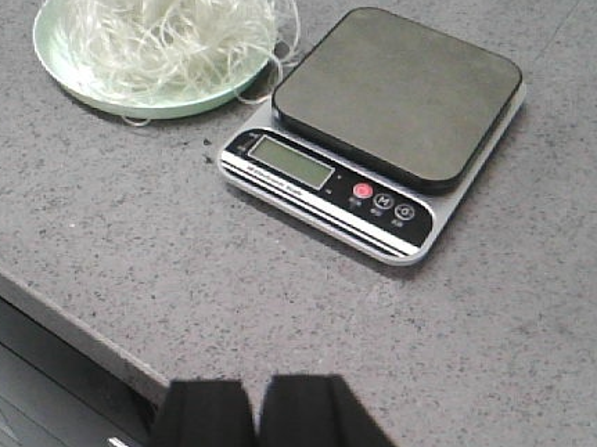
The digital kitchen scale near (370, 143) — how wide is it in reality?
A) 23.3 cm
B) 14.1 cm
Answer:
B
